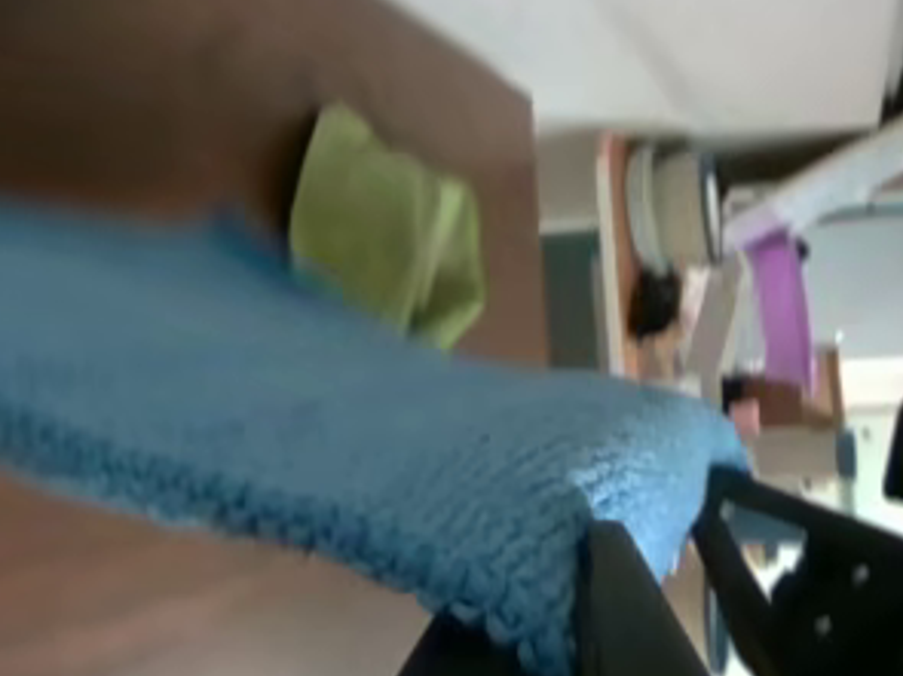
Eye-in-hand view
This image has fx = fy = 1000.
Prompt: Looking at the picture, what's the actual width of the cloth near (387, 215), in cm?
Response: About 8.9 cm

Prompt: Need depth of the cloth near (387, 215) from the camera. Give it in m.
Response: About 0.563 m

